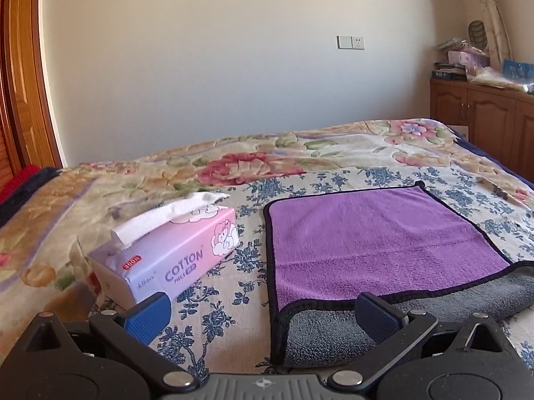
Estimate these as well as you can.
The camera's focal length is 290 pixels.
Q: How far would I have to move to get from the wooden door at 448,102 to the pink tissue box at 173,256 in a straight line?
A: 185.9 cm or so.
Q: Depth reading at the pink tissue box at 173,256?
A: Approximately 25.9 cm.
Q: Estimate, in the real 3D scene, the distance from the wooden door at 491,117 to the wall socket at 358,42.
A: ~88.1 cm
